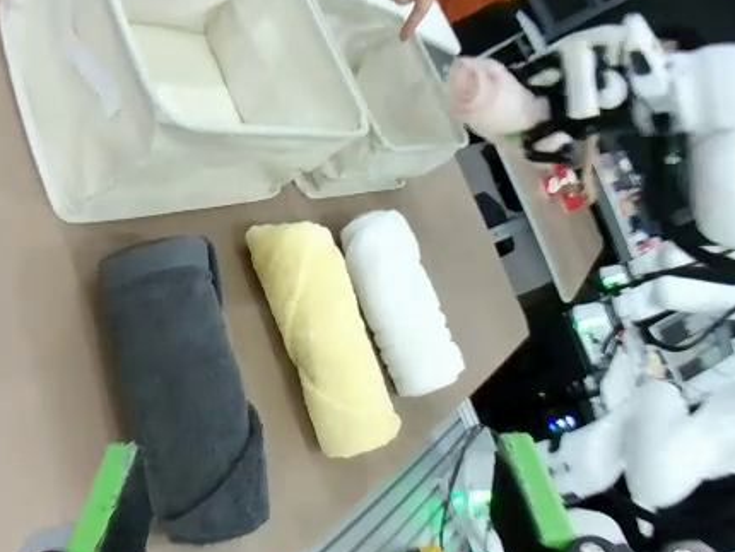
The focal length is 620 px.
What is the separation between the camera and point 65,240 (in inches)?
16.27

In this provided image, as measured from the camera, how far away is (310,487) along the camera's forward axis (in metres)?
0.529

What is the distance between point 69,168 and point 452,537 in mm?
829

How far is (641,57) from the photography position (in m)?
0.556

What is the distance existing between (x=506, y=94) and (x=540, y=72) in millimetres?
81

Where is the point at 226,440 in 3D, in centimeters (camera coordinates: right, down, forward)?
(-8.9, 10.5, 38.0)

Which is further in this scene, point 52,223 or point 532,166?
point 532,166

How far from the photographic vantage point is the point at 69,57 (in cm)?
39.0

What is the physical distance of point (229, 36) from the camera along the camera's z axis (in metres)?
0.626

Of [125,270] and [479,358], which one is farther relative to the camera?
[479,358]

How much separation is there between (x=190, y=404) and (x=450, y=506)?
71.7 cm

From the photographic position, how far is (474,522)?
984 millimetres

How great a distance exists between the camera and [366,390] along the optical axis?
535 millimetres

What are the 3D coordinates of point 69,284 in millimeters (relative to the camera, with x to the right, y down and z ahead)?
(-210, 6, 404)

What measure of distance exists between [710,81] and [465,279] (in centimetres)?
52.3

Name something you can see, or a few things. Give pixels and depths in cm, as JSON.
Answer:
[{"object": "grey towel", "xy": [180, 375], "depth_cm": 37.9}]

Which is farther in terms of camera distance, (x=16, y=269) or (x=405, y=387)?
(x=405, y=387)

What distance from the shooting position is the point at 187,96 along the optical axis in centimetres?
58.2
